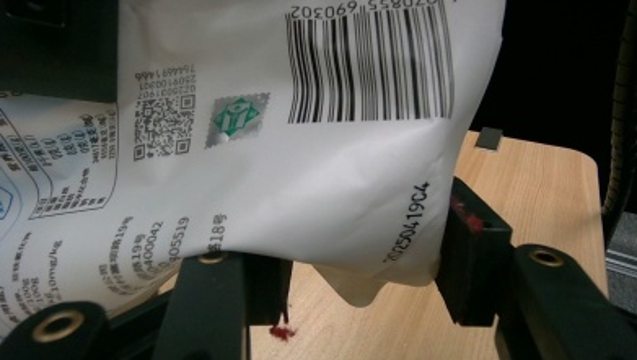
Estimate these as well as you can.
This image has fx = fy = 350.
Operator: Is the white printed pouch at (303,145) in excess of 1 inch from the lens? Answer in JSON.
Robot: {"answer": true}
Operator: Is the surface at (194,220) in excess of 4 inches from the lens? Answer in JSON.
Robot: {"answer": false}
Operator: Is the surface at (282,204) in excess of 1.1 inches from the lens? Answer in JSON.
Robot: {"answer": true}
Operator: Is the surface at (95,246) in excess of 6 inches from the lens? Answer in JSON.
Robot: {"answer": false}
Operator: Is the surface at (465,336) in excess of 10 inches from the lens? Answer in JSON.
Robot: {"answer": false}
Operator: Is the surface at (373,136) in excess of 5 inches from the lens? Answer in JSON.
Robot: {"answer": false}
